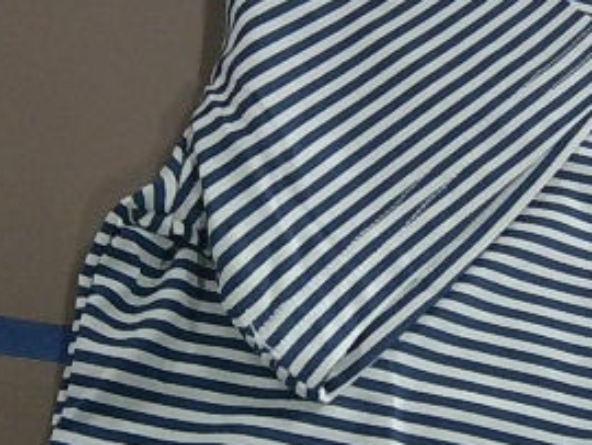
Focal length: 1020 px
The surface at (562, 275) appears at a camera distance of 30 cm.
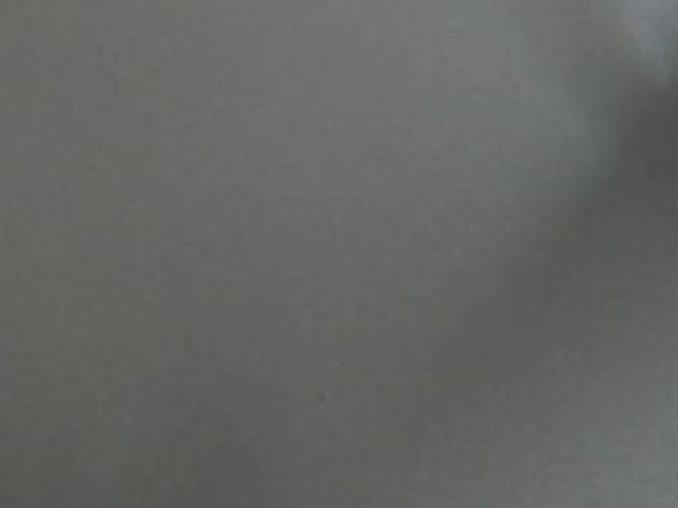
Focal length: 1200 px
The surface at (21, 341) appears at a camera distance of 24 cm.
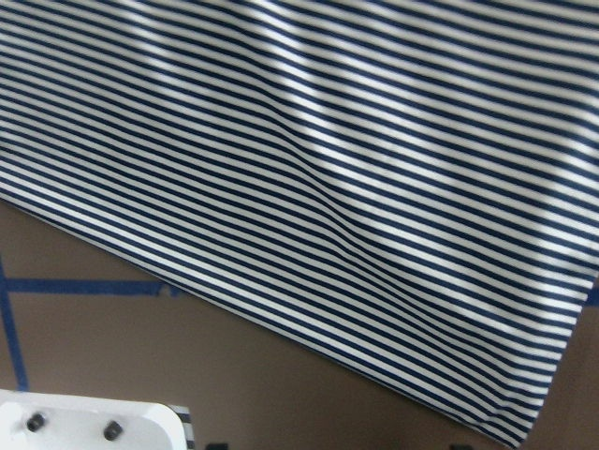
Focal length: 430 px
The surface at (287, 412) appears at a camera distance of 28 cm.
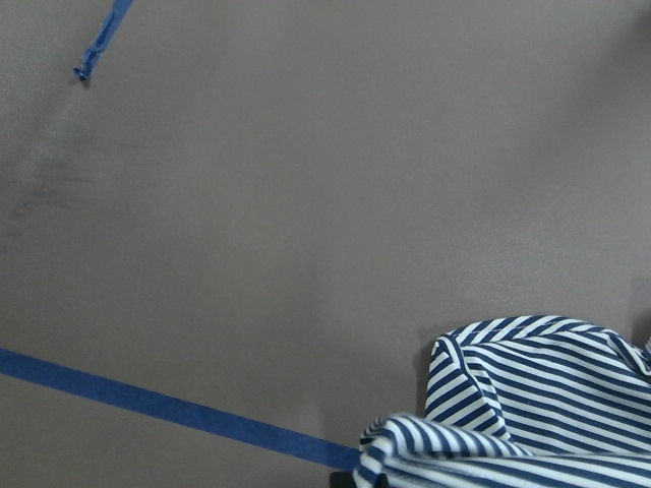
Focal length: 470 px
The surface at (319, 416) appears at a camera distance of 24 cm.
